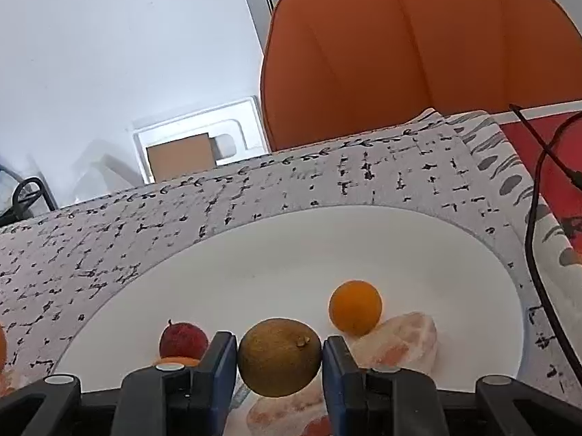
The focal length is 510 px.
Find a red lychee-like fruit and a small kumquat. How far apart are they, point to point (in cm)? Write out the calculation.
Red lychee-like fruit: at (183, 340), depth ≈ 24.0 cm
Small kumquat: at (356, 306), depth ≈ 22.6 cm
Gap across the image ≈ 8.3 cm
Depth gap = 24.0 - 22.6 = 1.4 cm
Straight-line distance = √(gap across the image² + depth gap²) = √(8.3² + 1.4²) = 8.4 cm
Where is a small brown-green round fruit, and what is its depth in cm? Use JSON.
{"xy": [280, 357], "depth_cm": 12.8}
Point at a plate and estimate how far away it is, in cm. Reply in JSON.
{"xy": [269, 250], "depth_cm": 28.0}
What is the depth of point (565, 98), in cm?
61.0
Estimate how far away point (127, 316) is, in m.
0.26
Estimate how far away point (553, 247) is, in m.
0.23
